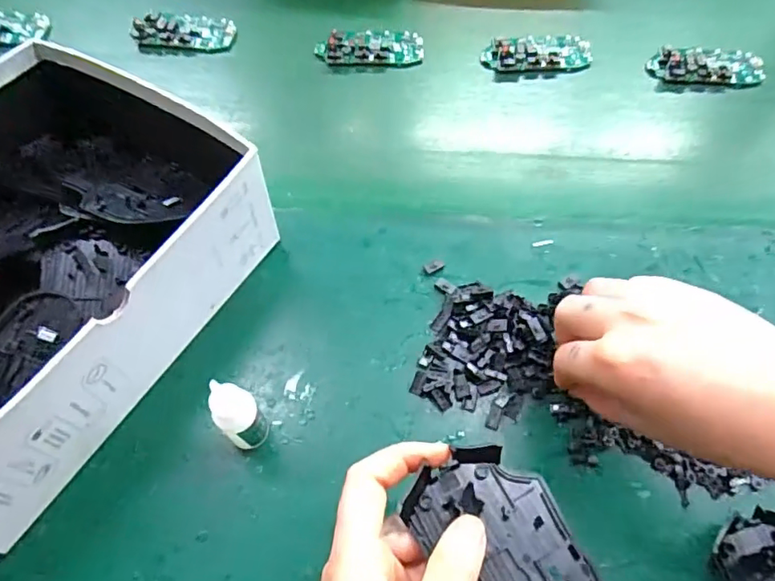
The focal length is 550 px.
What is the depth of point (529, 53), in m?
0.496
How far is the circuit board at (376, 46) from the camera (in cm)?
50.3
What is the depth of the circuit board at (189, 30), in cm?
51.5
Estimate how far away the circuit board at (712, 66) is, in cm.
49.1
